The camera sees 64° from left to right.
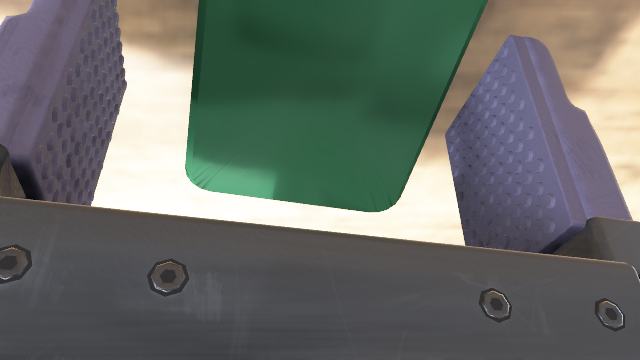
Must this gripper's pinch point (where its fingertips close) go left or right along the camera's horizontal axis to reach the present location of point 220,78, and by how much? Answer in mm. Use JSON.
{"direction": "left", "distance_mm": 21}

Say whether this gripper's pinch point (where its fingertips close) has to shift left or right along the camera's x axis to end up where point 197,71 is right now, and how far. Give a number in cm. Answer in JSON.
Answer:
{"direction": "left", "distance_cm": 2.7}

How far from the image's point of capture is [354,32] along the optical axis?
0.121 metres

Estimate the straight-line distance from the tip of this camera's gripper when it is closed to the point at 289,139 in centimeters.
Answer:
2.2

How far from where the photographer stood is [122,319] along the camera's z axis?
2.29 inches

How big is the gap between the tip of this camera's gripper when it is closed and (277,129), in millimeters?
20

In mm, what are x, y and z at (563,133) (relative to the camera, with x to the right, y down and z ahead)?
(49, -9, 103)

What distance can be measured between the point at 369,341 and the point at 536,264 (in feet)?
0.096

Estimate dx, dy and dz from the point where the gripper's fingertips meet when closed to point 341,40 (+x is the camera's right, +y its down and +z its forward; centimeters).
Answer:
(0.8, -0.4, -0.6)

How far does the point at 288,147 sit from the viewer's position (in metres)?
0.141

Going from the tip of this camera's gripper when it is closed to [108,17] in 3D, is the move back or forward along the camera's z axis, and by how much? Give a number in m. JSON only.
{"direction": "back", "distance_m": 0.019}

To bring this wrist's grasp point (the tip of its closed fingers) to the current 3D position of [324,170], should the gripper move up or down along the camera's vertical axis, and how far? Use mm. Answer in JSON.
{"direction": "down", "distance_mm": 27}

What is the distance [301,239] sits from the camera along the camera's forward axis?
69 millimetres

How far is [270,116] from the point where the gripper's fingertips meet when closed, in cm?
1.7

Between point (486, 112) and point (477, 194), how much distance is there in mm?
20

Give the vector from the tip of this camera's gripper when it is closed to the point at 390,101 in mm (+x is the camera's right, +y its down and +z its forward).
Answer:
(21, 9, 5)

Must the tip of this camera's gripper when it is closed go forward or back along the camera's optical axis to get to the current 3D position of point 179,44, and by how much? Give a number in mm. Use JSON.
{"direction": "forward", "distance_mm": 29}

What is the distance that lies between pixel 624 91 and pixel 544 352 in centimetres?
14.3

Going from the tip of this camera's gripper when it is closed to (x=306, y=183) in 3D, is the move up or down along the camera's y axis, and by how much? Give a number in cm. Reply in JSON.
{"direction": "down", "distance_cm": 3.1}

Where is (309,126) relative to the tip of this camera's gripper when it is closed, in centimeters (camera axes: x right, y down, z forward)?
(0.0, 1.5, 0.9)
